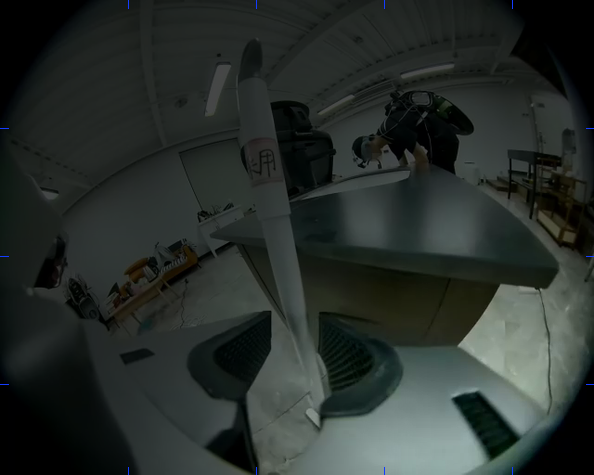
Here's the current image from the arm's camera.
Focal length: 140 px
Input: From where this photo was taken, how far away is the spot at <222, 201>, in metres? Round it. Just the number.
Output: 3.0
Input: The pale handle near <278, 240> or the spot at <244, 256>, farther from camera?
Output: spot at <244, 256>
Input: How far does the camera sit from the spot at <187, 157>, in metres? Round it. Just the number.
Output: 2.3
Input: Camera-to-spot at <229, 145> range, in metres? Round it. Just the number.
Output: 2.9
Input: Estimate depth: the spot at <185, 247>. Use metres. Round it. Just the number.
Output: 2.1
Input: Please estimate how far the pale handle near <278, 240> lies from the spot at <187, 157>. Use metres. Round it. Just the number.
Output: 3.8
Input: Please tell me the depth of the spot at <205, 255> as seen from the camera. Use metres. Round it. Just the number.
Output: 2.8
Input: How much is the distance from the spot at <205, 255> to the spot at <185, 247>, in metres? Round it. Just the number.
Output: 0.7
